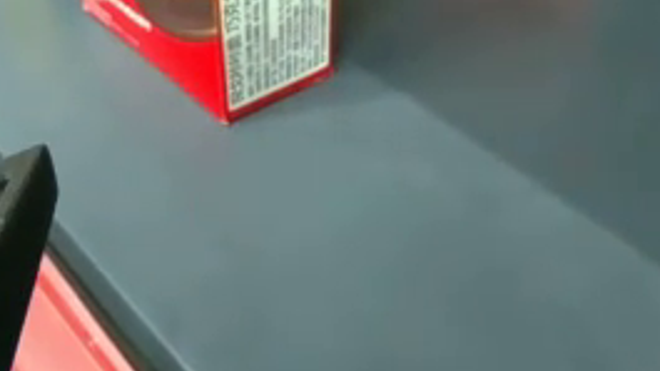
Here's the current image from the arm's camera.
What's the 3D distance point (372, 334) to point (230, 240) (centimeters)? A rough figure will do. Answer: 5
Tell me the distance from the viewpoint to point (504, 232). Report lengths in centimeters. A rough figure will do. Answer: 24
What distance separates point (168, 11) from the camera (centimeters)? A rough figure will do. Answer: 26
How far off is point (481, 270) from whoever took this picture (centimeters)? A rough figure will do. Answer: 23
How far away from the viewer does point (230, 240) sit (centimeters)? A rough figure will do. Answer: 24
